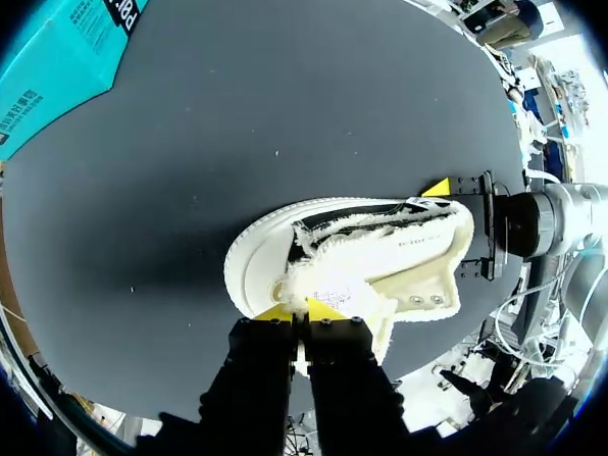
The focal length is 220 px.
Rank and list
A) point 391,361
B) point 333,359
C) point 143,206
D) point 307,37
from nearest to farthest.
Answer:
point 333,359, point 143,206, point 307,37, point 391,361

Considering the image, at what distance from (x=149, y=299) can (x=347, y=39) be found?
0.373 m

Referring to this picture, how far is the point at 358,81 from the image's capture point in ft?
0.647

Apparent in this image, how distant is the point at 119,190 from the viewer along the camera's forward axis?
15.0 centimetres

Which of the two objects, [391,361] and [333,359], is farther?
[391,361]

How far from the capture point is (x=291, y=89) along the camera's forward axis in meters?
0.181

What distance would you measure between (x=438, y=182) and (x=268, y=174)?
0.210 meters

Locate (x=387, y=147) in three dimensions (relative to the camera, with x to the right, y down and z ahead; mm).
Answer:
(91, -87, 211)

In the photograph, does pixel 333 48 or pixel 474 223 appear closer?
pixel 333 48

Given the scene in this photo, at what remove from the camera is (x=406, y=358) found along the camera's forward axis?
0.832 ft

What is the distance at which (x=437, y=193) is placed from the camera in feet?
0.703

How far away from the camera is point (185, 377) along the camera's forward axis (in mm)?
178

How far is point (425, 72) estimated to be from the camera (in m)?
0.221

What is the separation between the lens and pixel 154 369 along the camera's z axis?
0.551 feet

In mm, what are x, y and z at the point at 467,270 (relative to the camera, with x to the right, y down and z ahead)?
(198, 54, 203)

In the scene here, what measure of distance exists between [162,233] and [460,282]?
39.5cm

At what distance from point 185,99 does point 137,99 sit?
2.41 inches

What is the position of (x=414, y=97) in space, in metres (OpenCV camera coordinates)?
(0.146, -0.169, 0.217)

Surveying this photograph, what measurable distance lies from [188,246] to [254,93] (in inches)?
6.14

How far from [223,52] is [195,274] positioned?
22.9cm

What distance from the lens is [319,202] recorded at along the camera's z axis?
177 mm

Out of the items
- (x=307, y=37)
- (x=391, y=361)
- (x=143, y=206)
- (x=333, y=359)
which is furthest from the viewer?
(x=391, y=361)
